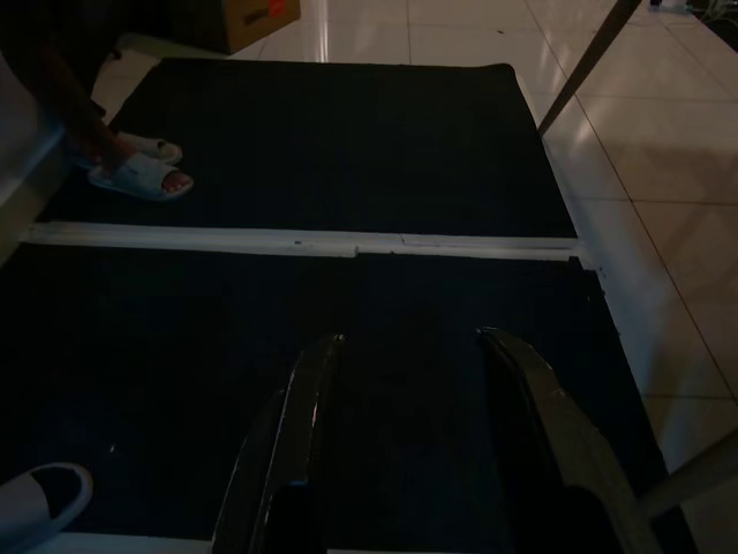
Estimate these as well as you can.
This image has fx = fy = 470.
How far off is the spot at pixel (x=657, y=194) from whoever took this picture (cm)?

121.6

What's the depth to the spot at pixel (x=160, y=181) (cm)?

108.8

What is the distance between the camera and the spot at pixel (x=110, y=189) (cm)?

111.8

Estimate depth: the spot at pixel (x=130, y=140). Measure in cm.

115.4

Tell me the distance from the viewpoint to the spot at pixel (x=250, y=281). Measure in cm.

95.9

Need depth of the spot at pixel (x=573, y=257) from the camera. Measure in cm.

103.3

